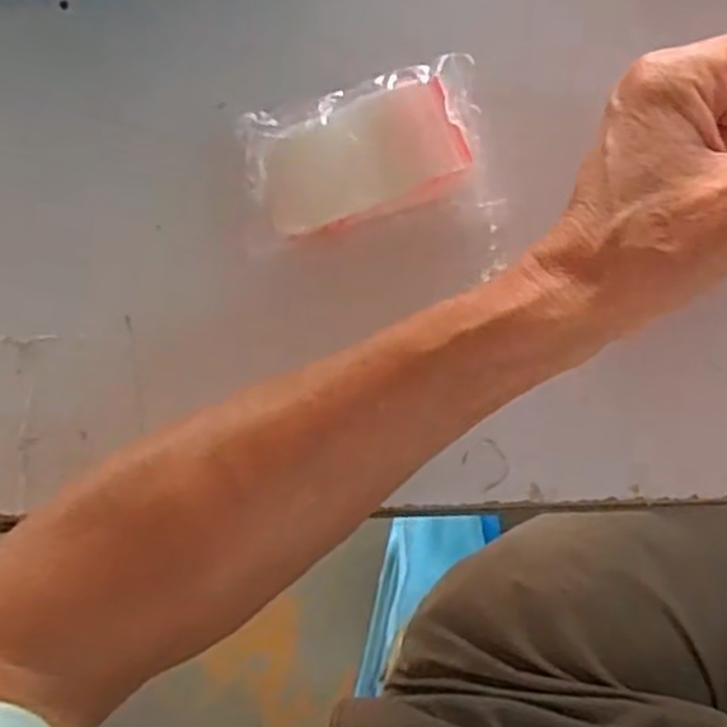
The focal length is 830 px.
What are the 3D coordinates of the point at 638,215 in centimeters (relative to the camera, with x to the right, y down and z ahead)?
(8.8, -4.7, 24.9)

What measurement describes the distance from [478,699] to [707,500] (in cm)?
17.2

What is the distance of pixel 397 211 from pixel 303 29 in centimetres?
9.2

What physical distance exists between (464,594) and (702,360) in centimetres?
20.0

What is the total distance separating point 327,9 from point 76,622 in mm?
252

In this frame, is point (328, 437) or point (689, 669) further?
point (689, 669)

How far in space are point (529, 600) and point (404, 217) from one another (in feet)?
0.70

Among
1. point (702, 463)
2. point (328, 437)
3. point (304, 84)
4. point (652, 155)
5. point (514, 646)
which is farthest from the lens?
point (514, 646)

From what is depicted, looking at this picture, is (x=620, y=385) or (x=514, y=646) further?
(x=514, y=646)

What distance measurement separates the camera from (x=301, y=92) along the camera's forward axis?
1.175ft

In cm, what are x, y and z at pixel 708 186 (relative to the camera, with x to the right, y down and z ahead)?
(10.8, -5.6, 24.1)

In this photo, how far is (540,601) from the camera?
425 millimetres

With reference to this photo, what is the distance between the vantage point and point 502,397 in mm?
290

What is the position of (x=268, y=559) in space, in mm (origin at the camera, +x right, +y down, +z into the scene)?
(-30, 67, 308)

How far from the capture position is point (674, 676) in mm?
452

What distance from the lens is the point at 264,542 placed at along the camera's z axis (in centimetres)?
30.2

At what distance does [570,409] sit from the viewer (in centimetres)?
32.8

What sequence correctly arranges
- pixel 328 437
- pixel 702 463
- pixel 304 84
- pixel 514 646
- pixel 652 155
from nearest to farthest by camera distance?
pixel 652 155 → pixel 328 437 → pixel 702 463 → pixel 304 84 → pixel 514 646

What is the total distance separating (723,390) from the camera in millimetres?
320

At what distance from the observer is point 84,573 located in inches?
11.87

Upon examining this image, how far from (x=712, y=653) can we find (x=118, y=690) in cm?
30.2

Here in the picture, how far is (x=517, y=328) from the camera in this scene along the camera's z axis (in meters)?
0.27
